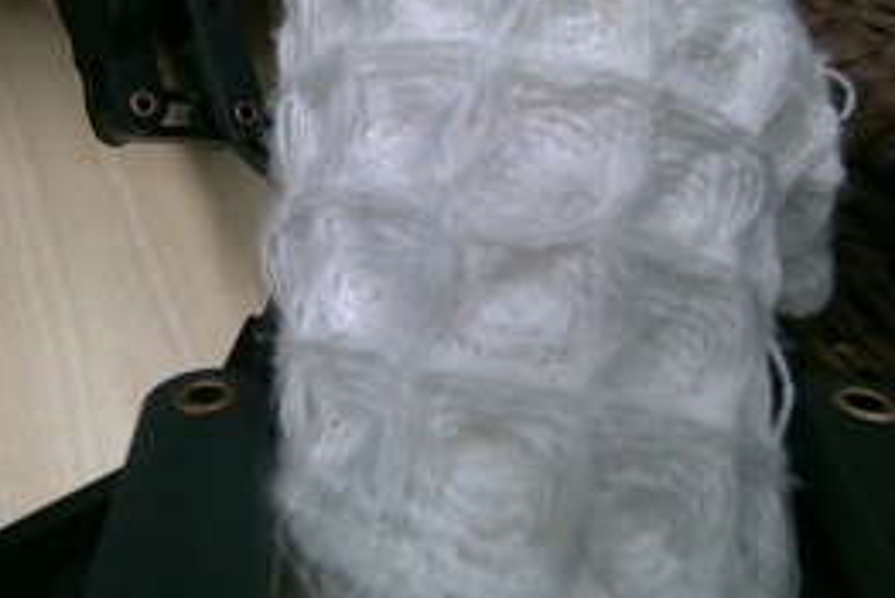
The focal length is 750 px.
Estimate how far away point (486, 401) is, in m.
0.060
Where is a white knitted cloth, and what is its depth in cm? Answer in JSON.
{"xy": [527, 234], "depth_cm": 6.3}
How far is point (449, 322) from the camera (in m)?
0.063
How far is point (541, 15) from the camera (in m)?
0.068
